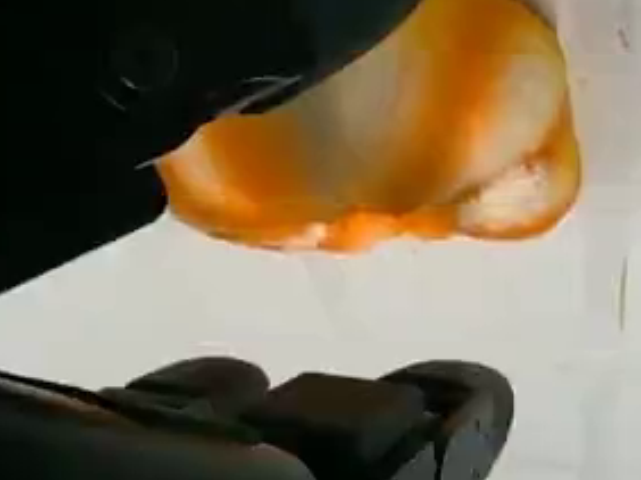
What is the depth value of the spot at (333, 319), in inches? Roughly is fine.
approximately 12 in
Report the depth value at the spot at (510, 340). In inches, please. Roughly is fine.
approximately 12 in
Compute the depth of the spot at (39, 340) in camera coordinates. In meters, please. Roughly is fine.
approximately 0.39 m
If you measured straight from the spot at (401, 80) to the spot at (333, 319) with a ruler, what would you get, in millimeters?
approximately 147 mm
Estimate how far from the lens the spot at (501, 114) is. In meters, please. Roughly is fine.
approximately 0.19 m
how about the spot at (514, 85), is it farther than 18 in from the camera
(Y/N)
N
